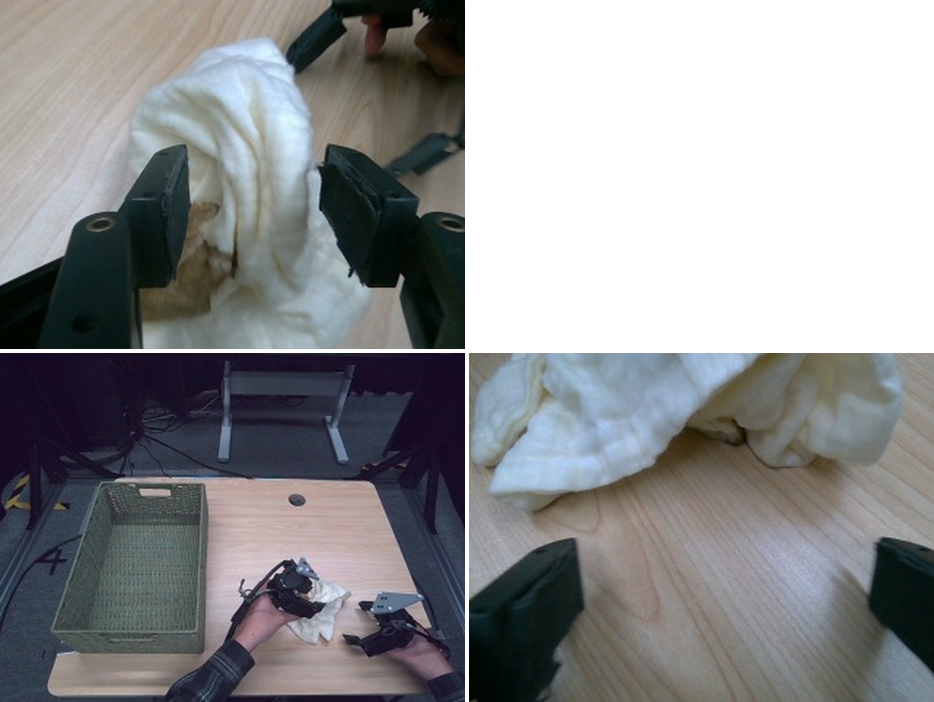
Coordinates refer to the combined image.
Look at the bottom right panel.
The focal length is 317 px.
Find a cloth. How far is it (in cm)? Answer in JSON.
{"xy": [680, 411], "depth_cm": 8.6}
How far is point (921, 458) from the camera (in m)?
0.123
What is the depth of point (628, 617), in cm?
9.6
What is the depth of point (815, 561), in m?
0.104
